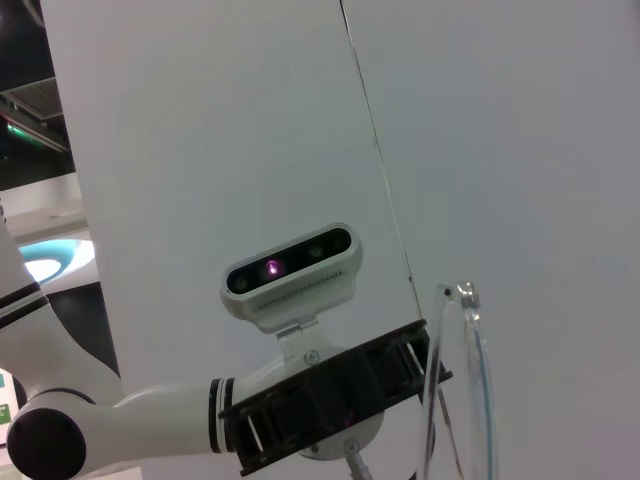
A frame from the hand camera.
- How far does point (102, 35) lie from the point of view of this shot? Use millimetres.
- 822 millimetres.
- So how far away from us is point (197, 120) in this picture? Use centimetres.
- 80 centimetres.
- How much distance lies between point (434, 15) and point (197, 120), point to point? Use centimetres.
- 34 centimetres.
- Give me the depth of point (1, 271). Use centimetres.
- 39 centimetres.
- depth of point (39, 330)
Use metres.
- 0.41 metres.
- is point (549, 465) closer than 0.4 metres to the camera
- No.
